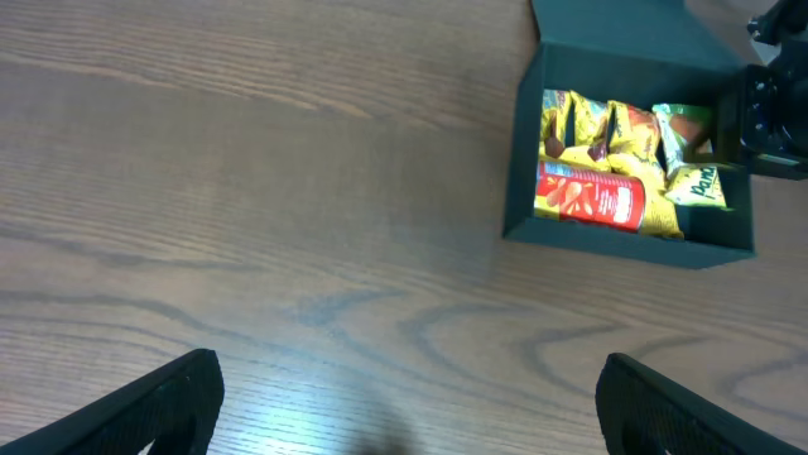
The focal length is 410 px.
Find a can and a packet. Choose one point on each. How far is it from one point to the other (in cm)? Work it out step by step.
Can: pixel (585, 196), depth ≈ 36.0 cm
Packet: pixel (695, 190), depth ≈ 37.7 cm
Difference across the image ≈ 11.1 cm
Depth difference = 37.7 - 36.0 = 1.7 cm
Distance = √(difference across the image² + depth difference²) = √(11.1² + 1.7²) = 11.2 cm
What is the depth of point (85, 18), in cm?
47.1
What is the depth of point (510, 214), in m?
0.41
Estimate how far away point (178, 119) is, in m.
0.44
